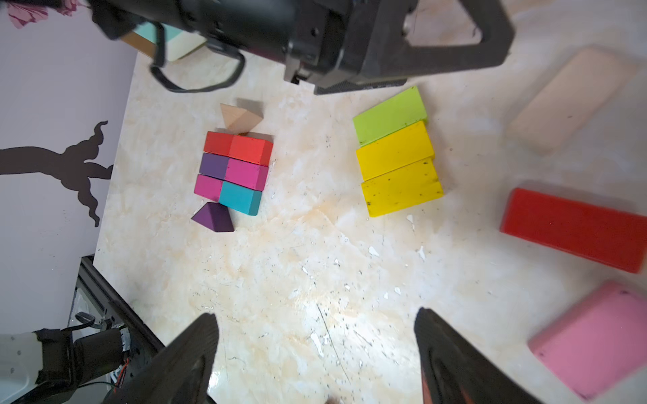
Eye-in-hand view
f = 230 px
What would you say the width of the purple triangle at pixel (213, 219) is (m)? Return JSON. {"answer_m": 0.046}
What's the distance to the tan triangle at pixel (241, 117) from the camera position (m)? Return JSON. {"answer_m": 0.282}
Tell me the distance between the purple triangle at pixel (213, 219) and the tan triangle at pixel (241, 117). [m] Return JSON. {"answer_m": 0.125}
